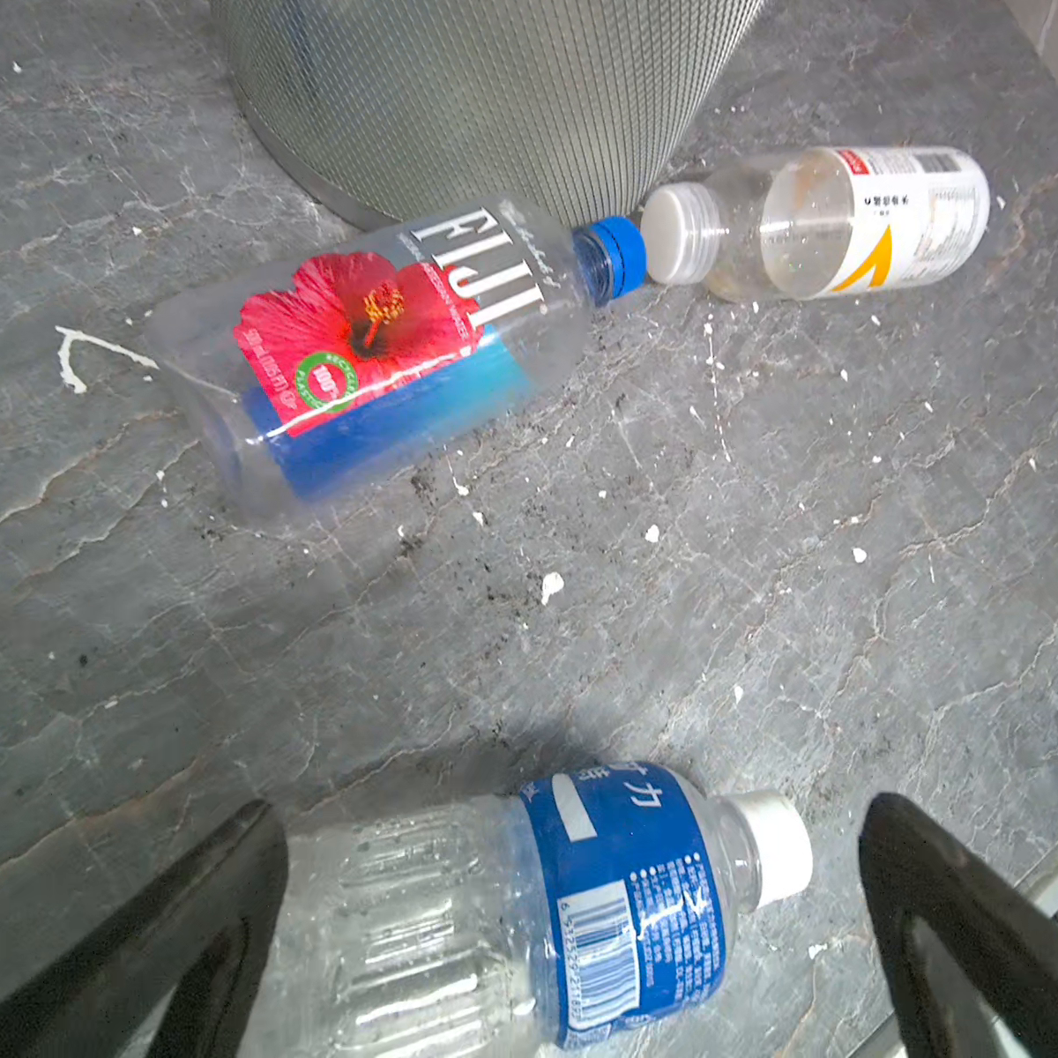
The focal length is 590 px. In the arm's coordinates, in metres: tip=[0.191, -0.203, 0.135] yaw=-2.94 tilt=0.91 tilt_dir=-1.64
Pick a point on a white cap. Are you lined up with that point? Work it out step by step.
White cap: pixel (767, 809)
Where the gripper would land if lowered vertically: (483, 812)
Error right in the image ≈ 0.093 m
Error up in the image ≈ -0.002 m
Image right, in the arm's axes = (cos(yaw), sin(yaw)) = (cos(-2.94), sin(-2.94)) = (-0.980, -0.200)
Image up, in the arm's axes = (-sin(yaw), cos(yaw)) = (0.200, -0.980)
Move = error right · image right + error up · image up = 0.093 · (-0.980, -0.200) + (-0.002) · (0.200, -0.980) = (-0.092, -0.017) m
Goal = tip + move = (0.191, -0.203) + (-0.092, -0.017) = (0.099, -0.220) m
Distance to move = √((-0.092)² + (-0.017)²) = 0.094 m
Lined up (within 0.02 m)? 0.094 ≥ 0.02, so no
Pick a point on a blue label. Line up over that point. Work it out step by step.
Blue label: pixel (626, 868)
Where the gripper would land if lowered vertically: (483, 812)
Error right in the image ≈ 0.035 m
Error up in the image ≈ -0.012 m
Image right, in the arm's axes = (cos(yaw), sin(yaw)) = (cos(-2.94), sin(-2.94)) = (-0.980, -0.200)
Image up, in the arm's axes = (-sin(yaw), cos(yaw)) = (0.200, -0.980)
Move = error right · image right + error up · image up = 0.035 · (-0.980, -0.200) + (-0.012) · (0.200, -0.980) = (-0.037, 0.005) m
Goal = tip + move = (0.191, -0.203) + (-0.037, 0.005) = (0.154, -0.198) m
Distance to move = √((-0.037)² + 0.005²) = 0.037 m
Lined up before moving (within 0.02 m)? 0.037 ≥ 0.02, so no
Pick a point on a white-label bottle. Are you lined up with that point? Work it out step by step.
White-label bottle: pixel (826, 222)
Where the gripper would land if lowered vertically: (483, 812)
Error right in the image ≈ 0.144 m
Error up in the image ≈ 0.230 m
Image right, in the arm's axes = (cos(yaw), sin(yaw)) = (cos(-2.94), sin(-2.94)) = (-0.980, -0.200)
Image up, in the arm's axes = (-sin(yaw), cos(yaw)) = (0.200, -0.980)
Move = error right · image right + error up · image up = 0.144 · (-0.980, -0.200) + 0.230 · (0.200, -0.980) = (-0.095, -0.254) m
Goal = tip + move = (0.191, -0.203) + (-0.095, -0.254) = (0.096, -0.457) m
Distance to move = √((-0.095)² + (-0.254)²) = 0.271 m
Lined up (within 0.02 m)? 0.271 ≥ 0.02, so no
